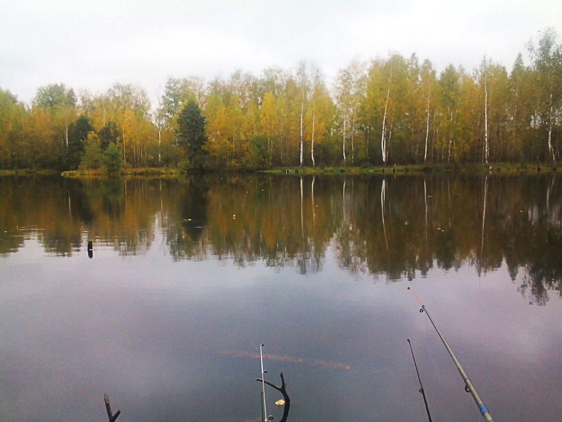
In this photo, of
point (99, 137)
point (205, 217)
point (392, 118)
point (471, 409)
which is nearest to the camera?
point (471, 409)

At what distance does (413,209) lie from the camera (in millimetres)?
19688

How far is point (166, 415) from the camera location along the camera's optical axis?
188 inches

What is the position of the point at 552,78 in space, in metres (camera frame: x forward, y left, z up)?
(49.62, -28.85, 14.11)

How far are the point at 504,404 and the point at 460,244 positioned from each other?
26.6ft

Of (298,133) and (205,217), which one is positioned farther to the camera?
(298,133)

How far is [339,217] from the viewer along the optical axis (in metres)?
17.6

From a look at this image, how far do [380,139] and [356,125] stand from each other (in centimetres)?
386

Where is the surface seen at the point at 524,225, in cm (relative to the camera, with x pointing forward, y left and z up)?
(1539, -803, -49)

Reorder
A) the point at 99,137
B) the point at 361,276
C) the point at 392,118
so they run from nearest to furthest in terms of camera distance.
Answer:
the point at 361,276
the point at 392,118
the point at 99,137

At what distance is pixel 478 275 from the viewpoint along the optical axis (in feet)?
31.2

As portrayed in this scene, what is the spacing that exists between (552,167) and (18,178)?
62.5m

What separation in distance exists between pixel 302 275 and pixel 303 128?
52.5 metres

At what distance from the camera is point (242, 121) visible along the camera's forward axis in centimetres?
6531

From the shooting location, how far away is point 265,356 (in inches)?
230

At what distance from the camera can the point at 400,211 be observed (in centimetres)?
1902

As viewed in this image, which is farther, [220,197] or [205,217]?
[220,197]

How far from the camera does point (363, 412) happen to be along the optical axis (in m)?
4.74

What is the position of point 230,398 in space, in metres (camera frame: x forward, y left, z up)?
(4.98, 0.54, -1.99)

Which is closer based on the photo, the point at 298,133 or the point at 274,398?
the point at 274,398

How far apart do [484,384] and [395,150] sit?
5604 cm

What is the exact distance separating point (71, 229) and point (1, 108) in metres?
77.6

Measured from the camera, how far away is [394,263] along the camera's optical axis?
34.2ft
